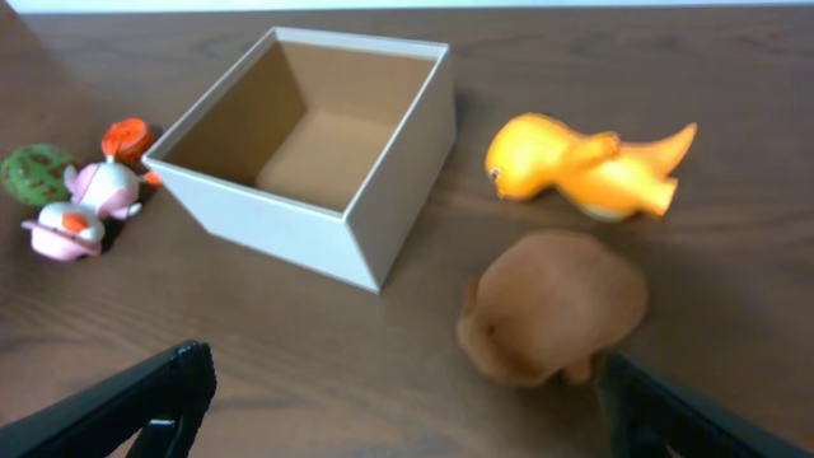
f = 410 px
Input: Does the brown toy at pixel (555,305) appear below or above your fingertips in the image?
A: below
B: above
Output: B: above
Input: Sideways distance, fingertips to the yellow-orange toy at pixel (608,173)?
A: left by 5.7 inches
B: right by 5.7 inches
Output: B: right by 5.7 inches
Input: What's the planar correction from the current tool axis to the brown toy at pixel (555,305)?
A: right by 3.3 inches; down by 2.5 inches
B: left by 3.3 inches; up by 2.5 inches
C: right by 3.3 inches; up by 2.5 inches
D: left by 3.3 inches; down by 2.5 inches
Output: A: right by 3.3 inches; down by 2.5 inches
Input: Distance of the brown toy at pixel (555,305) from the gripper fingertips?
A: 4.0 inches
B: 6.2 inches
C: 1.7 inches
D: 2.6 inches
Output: B: 6.2 inches
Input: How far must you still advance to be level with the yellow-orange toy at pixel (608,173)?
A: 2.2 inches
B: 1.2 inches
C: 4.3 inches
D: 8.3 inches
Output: D: 8.3 inches
